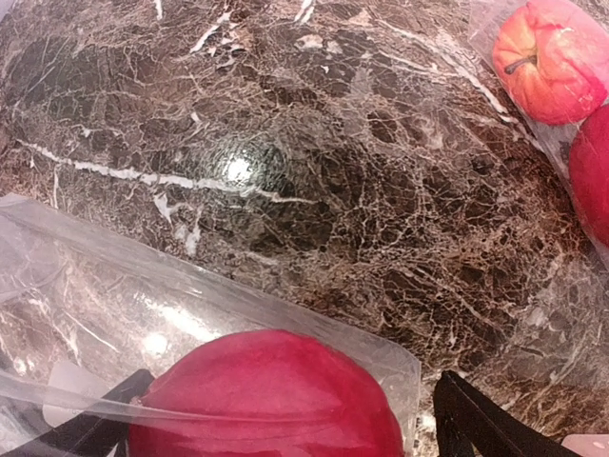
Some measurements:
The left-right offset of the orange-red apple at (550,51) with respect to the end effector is 111 millimeters right.
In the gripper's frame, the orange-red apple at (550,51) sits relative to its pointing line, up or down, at 115 millimeters up.
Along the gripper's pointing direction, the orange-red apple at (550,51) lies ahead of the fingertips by 60 millimeters.
